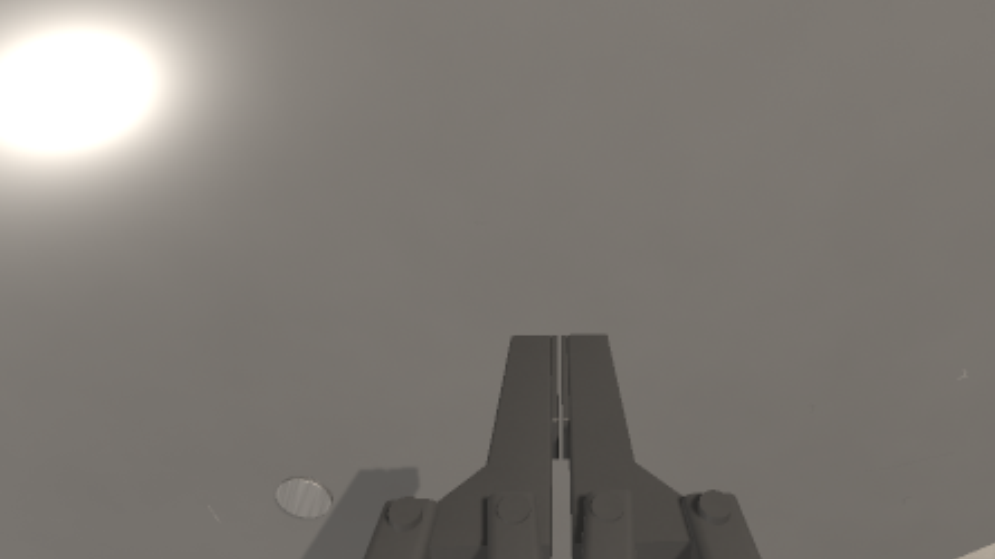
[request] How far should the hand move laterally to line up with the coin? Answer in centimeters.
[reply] left 9.8 cm
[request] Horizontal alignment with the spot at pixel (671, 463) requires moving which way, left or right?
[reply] right
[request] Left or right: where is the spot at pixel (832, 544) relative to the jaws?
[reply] right
